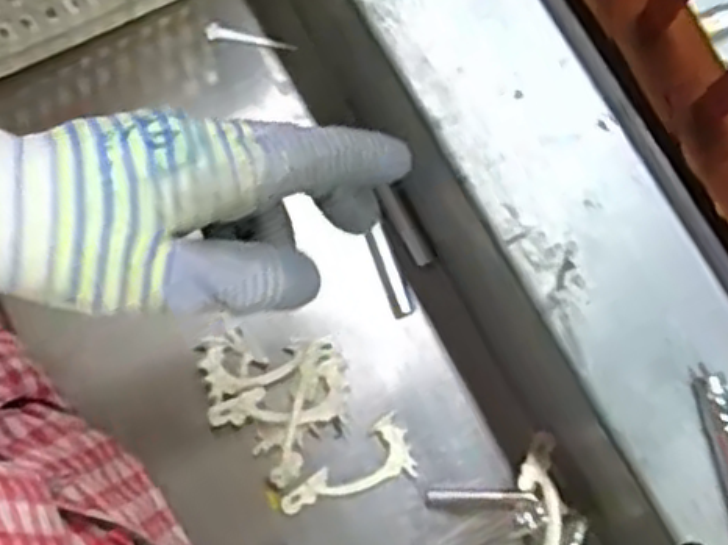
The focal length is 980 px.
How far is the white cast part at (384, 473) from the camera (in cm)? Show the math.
Edge pixels: (279, 500), (414, 458)
Physical size ≈ 9.1 cm
Size in pixels = √((414 - 279)² + (500 - 458)²) = 141 px
Depth = focal length × physical size / size in pixels = 980 × 9.1 / 141 = 63.2 cm
